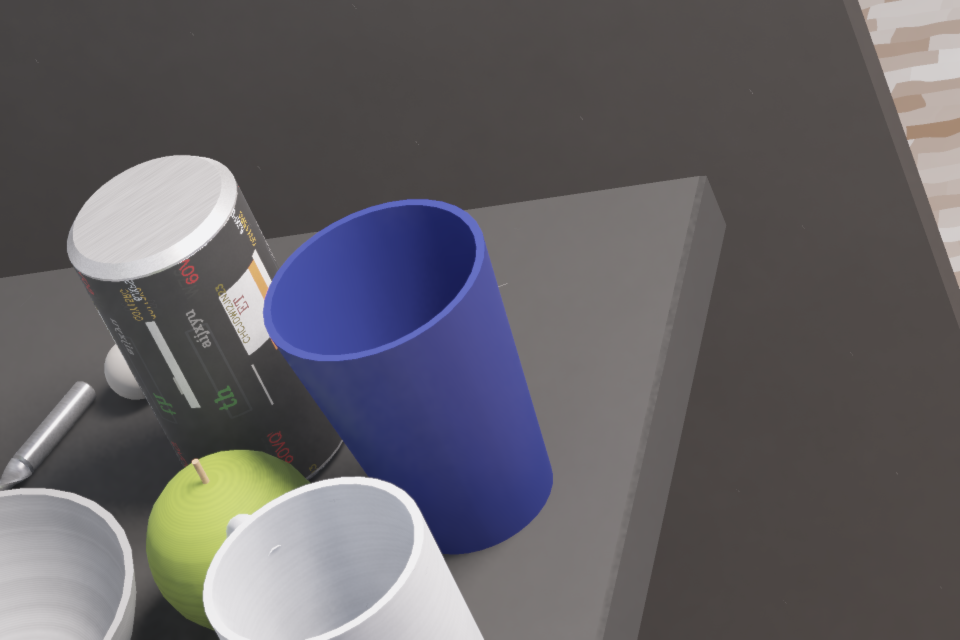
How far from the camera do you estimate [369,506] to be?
1.20 m

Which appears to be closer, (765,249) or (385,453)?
(385,453)

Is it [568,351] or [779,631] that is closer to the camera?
[568,351]

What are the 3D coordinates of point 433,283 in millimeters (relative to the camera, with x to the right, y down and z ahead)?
(-17, -13, 1301)

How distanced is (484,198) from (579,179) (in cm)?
4.9

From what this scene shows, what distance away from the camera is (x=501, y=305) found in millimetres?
1265

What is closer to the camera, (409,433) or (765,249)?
(409,433)

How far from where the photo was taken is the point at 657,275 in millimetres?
1382

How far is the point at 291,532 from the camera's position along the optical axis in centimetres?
121.2

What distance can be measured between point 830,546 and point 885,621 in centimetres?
5.9

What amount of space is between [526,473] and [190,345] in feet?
0.43

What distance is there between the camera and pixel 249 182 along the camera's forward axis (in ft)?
5.72

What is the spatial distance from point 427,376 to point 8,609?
212 millimetres

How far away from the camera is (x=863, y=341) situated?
1.74 m

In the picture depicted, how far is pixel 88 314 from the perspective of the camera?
4.893 ft

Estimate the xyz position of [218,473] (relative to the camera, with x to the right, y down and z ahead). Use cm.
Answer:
(-9.2, 5.4, 128.5)

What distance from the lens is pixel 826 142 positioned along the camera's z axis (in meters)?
1.66
